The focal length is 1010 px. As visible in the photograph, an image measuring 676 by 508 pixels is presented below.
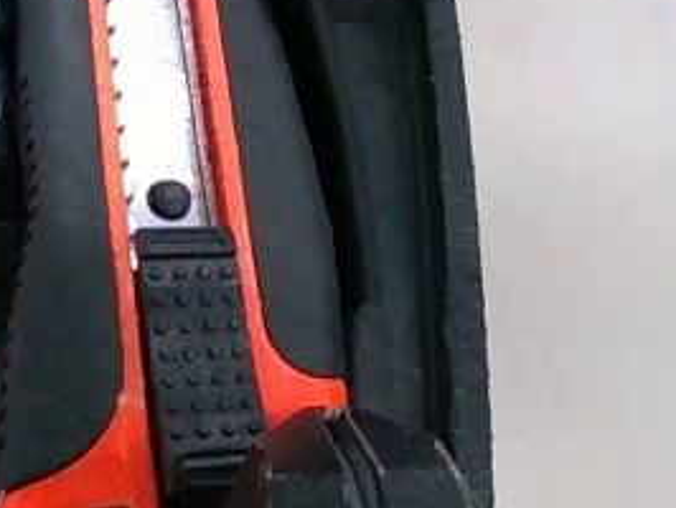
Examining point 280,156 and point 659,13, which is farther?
point 659,13

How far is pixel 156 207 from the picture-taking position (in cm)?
11.2

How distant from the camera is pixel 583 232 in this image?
0.447ft

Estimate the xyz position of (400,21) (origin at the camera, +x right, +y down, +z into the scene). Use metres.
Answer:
(0.007, -0.027, 0.125)

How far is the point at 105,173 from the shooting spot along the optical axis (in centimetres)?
11.0

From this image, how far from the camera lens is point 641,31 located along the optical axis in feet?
0.49

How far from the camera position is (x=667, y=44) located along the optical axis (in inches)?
5.86

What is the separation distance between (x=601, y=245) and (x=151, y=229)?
6.1cm

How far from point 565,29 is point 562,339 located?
4.6 centimetres

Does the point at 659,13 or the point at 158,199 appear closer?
the point at 158,199

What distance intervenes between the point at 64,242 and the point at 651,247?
0.250 ft

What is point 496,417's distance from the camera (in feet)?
0.41

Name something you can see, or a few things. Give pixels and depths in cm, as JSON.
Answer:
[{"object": "orange-and-black utility knife", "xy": [163, 262], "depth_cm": 10.7}]

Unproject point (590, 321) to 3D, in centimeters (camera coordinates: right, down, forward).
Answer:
(3.2, 0.9, 13.1)

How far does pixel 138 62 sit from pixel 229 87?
0.47 inches

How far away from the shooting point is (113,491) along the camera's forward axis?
0.09 meters

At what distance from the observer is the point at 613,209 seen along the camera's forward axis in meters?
0.14
